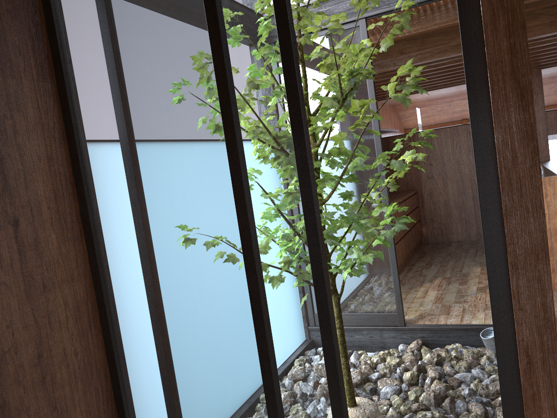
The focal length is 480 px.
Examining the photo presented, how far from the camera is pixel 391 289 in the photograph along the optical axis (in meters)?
3.63

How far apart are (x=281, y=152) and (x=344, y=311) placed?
8.00ft

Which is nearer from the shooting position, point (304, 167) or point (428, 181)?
point (304, 167)

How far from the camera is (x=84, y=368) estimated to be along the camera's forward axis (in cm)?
190

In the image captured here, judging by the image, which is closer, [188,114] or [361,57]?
[188,114]

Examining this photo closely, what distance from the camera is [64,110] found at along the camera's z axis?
1914mm

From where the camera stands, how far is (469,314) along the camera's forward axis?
12.1ft

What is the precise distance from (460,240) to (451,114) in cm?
170

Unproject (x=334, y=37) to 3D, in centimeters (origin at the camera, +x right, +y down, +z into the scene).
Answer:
(36, -128, 354)

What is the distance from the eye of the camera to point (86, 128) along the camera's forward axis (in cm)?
190

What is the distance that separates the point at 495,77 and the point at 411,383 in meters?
2.30

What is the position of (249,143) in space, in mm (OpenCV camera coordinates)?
(-129, -235, 1675)

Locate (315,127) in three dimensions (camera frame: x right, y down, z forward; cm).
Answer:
(16, -47, 271)

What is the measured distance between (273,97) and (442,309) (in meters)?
2.87

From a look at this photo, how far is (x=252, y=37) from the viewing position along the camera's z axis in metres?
1.62

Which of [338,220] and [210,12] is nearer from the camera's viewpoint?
[210,12]

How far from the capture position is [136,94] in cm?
178

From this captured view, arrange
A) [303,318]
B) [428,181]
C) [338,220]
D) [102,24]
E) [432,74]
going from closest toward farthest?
[303,318] < [102,24] < [338,220] < [432,74] < [428,181]

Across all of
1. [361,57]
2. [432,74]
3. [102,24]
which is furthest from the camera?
[432,74]

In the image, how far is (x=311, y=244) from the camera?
1614 millimetres

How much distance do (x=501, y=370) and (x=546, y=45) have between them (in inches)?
173

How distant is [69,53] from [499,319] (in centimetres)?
180

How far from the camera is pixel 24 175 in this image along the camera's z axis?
5.73 ft
